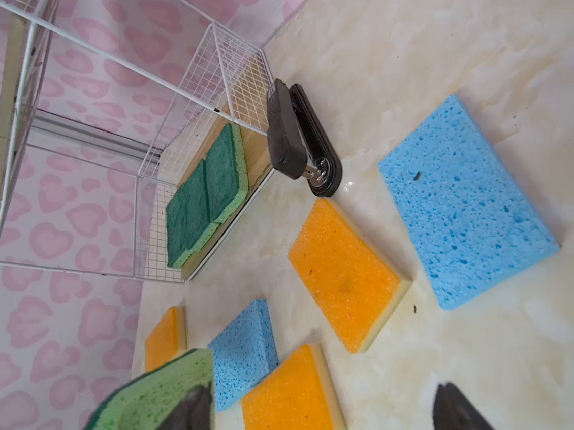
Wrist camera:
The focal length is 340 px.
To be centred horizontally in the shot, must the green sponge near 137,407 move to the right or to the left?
right

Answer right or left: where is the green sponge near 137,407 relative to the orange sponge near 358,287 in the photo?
left

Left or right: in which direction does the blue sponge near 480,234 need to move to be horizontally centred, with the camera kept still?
left

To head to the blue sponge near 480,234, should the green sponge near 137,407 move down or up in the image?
up

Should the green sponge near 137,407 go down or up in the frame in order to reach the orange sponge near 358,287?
up

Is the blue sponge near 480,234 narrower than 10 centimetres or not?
yep

